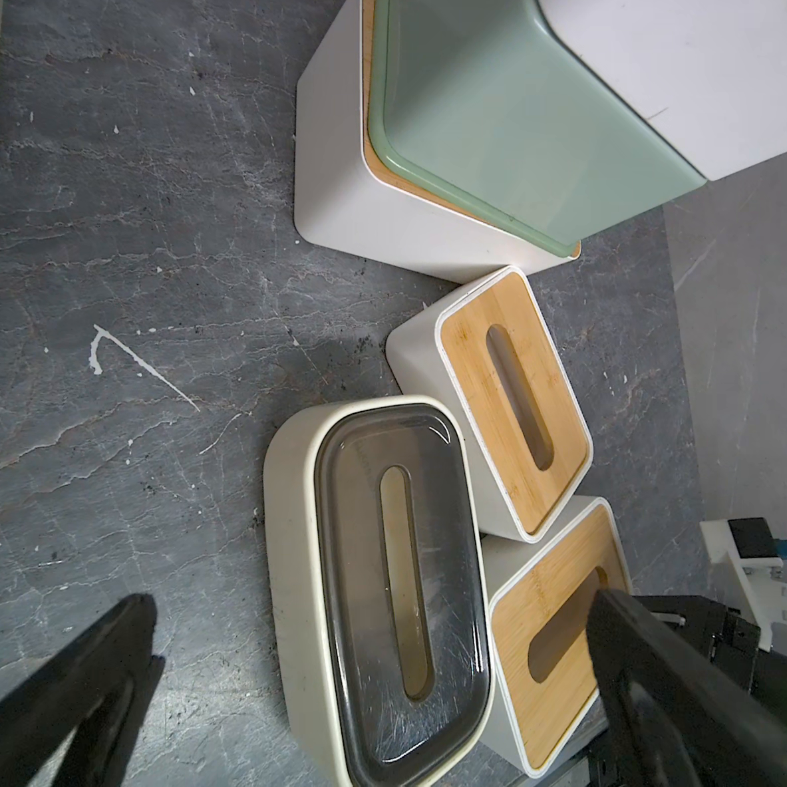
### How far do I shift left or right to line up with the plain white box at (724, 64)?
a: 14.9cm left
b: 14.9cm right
b

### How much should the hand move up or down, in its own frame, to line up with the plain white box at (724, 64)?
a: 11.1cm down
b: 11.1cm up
b

